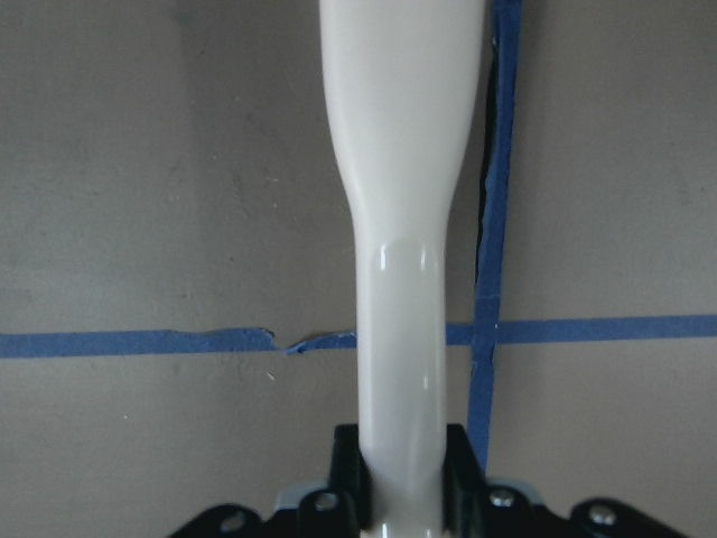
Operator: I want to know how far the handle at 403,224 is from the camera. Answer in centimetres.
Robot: 13cm.
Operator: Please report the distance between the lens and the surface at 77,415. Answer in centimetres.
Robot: 21cm.
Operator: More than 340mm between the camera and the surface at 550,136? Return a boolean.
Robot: False
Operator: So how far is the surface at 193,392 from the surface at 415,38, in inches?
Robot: 6in.
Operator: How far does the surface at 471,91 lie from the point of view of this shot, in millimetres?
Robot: 129mm.
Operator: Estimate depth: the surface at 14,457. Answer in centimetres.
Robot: 21cm.
